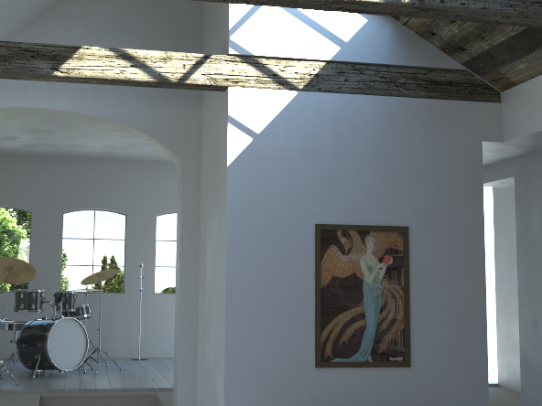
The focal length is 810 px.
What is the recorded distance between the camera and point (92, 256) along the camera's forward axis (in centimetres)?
1201

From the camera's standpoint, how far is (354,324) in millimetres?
6064

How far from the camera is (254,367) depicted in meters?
5.86

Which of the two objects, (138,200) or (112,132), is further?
(138,200)

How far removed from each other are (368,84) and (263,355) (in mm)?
2206

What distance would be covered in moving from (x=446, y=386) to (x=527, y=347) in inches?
49.6

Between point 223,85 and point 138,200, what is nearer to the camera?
point 223,85

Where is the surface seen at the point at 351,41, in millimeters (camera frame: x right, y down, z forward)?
(617, -1248, 6265)

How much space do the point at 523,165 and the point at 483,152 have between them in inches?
18.4

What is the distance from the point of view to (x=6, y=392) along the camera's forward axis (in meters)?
8.30

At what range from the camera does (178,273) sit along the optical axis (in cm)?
715

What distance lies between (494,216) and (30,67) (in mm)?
6084

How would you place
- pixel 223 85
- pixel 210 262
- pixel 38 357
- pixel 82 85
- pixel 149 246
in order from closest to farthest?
1. pixel 223 85
2. pixel 210 262
3. pixel 82 85
4. pixel 38 357
5. pixel 149 246

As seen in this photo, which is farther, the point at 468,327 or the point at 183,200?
the point at 183,200

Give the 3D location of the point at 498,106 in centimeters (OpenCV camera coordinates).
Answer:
(180, -77, 652)

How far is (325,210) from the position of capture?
240 inches

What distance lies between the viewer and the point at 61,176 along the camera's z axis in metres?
11.9

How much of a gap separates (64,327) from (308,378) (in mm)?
4497

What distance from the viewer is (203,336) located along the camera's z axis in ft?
22.1

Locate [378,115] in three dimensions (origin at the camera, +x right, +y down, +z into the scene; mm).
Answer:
(824, -673, 6265)

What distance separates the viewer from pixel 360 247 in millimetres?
6127

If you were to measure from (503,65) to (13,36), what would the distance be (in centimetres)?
404

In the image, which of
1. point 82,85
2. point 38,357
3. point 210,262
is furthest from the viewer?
point 38,357
